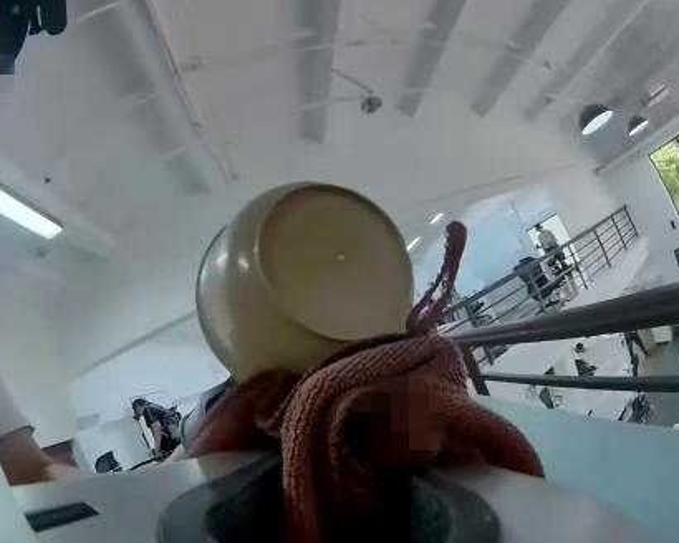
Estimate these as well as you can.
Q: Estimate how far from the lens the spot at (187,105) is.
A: Close to 1.71 m.
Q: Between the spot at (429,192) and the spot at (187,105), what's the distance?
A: roughly 2.87 m
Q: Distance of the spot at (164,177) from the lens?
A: It's 2.35 m away.
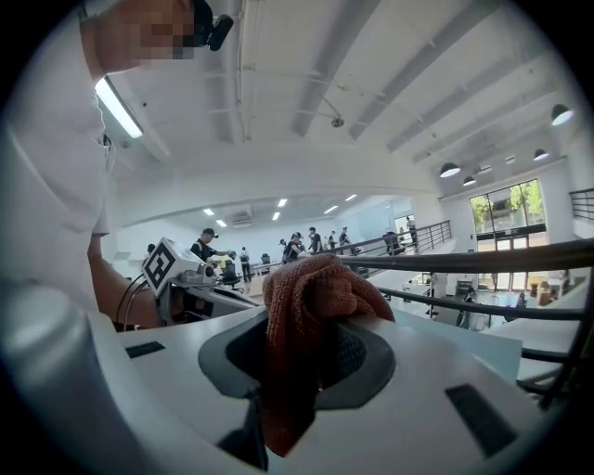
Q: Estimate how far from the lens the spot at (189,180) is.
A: Close to 2.08 m.
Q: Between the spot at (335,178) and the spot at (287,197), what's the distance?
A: roughly 1.22 m
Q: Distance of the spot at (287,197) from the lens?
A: It's 2.66 m away.
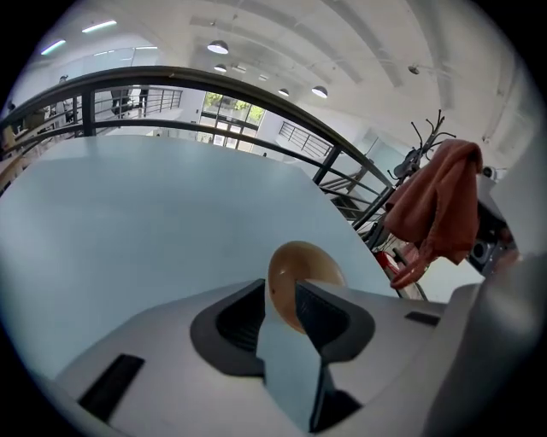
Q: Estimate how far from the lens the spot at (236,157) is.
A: Close to 0.44 m.
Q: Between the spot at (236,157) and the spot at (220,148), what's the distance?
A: roughly 0.09 m
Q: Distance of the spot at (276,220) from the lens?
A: It's 0.28 m away.
